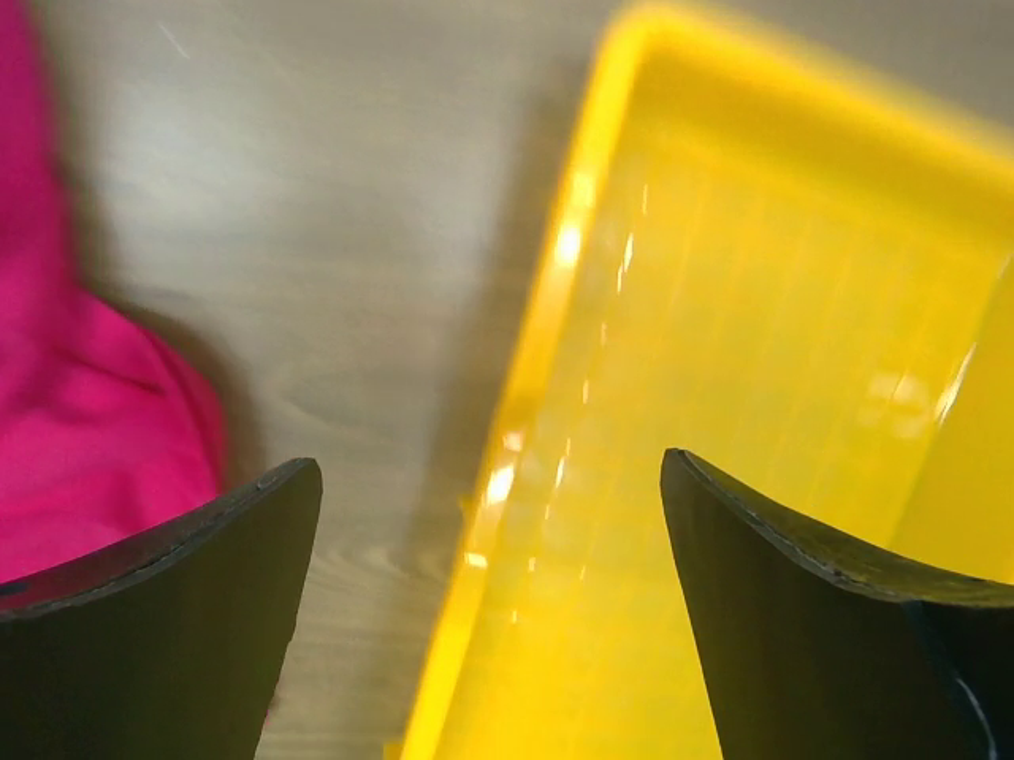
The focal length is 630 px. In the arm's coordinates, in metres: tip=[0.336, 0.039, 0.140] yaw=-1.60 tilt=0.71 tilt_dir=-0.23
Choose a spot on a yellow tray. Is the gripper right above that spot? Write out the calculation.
Yellow tray: pixel (769, 281)
Going straight down, the gripper lands at: (452, 382)
Gap right in the picture ≈ 0.141 m
Gap up in the picture ≈ 0.040 m
Picture right, in the arm's axes = (cos(yaw), sin(yaw)) = (cos(-1.60), sin(-1.60)) = (-0.029, -1.000)
Picture up, in the arm's axes = (-sin(yaw), cos(yaw)) = (1.000, -0.029)
Move = gap right · picture right + gap up · picture up = 0.141 · (-0.029, -1.000) + 0.040 · (1.000, -0.029) = (0.036, -0.142) m
Goal = tip + move = (0.336, 0.039) + (0.036, -0.142) = (0.372, -0.103) m
Distance to move = √(0.036² + (-0.142)²) = 0.146 m
Lined up (within 0.02 m)? 0.146 ≥ 0.02, so no
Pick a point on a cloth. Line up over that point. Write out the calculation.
Cloth: pixel (111, 428)
Going straight down, the gripper lands at: (452, 382)
Gap right in the picture ≈ -0.124 m
Gap up in the picture ≈ -0.008 m
Picture right, in the arm's axes = (cos(yaw), sin(yaw)) = (cos(-1.60), sin(-1.60)) = (-0.029, -1.000)
Picture up, in the arm's axes = (-sin(yaw), cos(yaw)) = (1.000, -0.029)
Move = gap right · picture right + gap up · picture up = -0.124 · (-0.029, -1.000) + (-0.008) · (1.000, -0.029) = (-0.004, 0.124) m
Goal = tip + move = (0.336, 0.039) + (-0.004, 0.124) = (0.332, 0.163) m
Distance to move = √((-0.004)² + 0.124²) = 0.124 m
Lined up already (within 0.02 m)? 0.124 ≥ 0.02, so no
